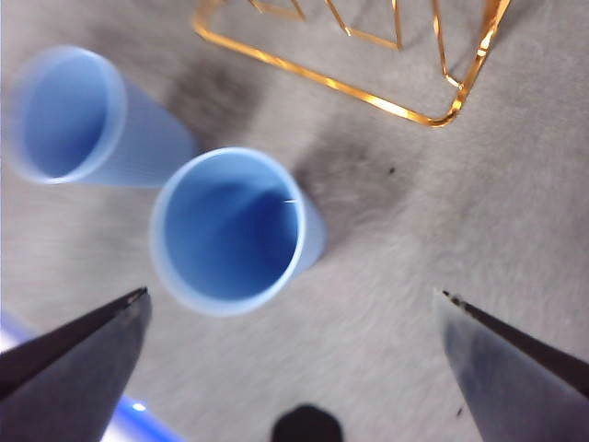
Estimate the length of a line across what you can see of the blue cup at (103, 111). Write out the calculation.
Physical size ≈ 7.6 cm
Edge pixels: (101, 183), (106, 60)
Apparent size = √((106 − 101)² + (183 − 60)²) = 123 px
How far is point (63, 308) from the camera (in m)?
0.367
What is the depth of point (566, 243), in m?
0.263
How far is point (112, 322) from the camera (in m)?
0.103
